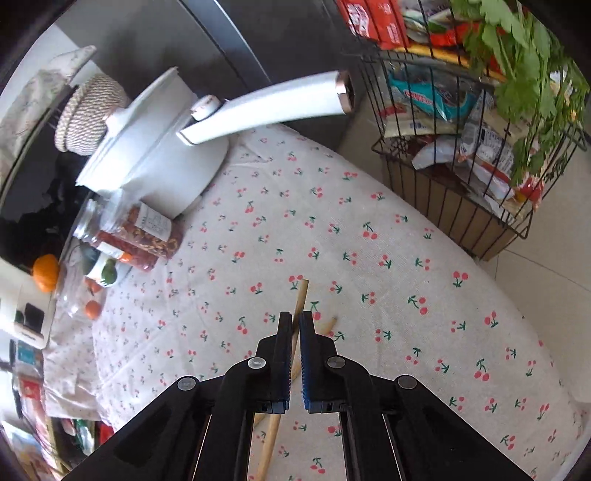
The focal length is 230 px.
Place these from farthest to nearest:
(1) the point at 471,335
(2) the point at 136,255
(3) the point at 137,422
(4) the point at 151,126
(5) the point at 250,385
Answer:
(2) the point at 136,255 > (4) the point at 151,126 > (1) the point at 471,335 > (5) the point at 250,385 > (3) the point at 137,422

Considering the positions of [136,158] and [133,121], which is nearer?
[133,121]

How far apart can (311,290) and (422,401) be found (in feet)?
0.49

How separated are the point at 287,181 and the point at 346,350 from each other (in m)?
0.20

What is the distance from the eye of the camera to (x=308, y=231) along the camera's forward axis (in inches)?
8.71

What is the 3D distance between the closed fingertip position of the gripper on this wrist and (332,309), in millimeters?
63

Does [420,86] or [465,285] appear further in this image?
[420,86]

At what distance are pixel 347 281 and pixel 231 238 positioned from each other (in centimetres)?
14.8

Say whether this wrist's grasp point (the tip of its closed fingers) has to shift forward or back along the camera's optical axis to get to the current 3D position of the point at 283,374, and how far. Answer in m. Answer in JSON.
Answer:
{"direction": "back", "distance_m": 0.056}

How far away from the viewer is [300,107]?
16.8cm

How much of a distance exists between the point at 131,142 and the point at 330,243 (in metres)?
0.26

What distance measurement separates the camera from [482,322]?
0.412 feet

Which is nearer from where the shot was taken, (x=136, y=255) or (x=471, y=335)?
(x=471, y=335)

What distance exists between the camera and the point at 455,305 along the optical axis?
140 millimetres

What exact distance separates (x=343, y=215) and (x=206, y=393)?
0.19 m

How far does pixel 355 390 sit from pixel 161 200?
317mm

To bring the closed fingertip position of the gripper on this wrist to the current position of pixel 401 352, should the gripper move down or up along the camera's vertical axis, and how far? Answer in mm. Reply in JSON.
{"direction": "down", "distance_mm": 32}

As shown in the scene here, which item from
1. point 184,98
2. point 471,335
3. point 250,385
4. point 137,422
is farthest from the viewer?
point 184,98

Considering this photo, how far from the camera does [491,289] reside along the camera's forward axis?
13.3cm

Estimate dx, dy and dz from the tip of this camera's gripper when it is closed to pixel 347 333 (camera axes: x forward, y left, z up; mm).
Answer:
(44, -38, -22)

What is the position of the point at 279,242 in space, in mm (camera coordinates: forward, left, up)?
(230, 18, 19)

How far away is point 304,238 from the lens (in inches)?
8.68

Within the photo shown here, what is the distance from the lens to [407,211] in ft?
0.62

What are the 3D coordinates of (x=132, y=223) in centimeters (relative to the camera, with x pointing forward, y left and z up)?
(22.7, 20.6, 4.6)

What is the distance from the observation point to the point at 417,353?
0.14m

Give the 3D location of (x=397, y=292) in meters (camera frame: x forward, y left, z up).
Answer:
(0.167, -0.079, -0.025)

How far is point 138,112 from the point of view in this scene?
0.16m
